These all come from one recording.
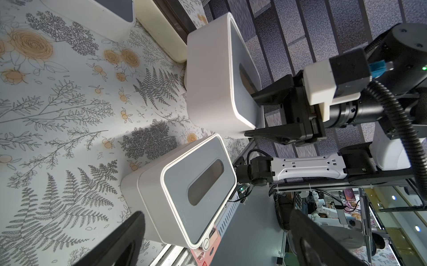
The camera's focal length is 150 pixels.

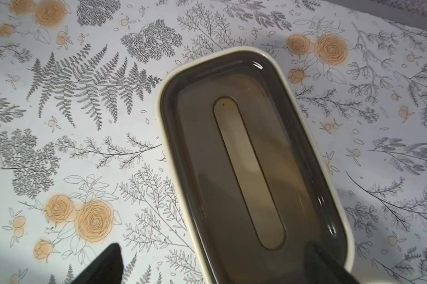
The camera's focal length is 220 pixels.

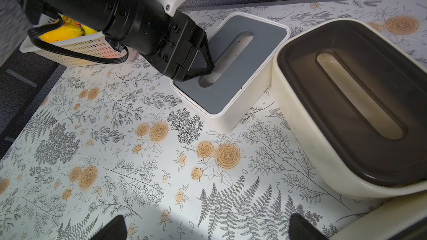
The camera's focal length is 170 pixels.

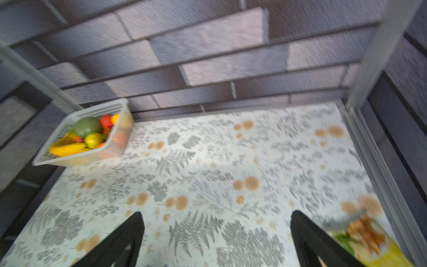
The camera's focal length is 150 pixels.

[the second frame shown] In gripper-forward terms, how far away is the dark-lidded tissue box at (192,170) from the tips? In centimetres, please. 8.1 cm
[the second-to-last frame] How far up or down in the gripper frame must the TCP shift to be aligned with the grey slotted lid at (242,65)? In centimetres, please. 5.8 cm up
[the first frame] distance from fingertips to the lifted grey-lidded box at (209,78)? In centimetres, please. 13.2 cm
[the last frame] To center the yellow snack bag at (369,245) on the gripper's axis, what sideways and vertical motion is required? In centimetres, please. 27.8 cm to the right, 20.0 cm down
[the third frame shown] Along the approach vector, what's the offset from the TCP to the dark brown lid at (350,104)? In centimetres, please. 10.5 cm
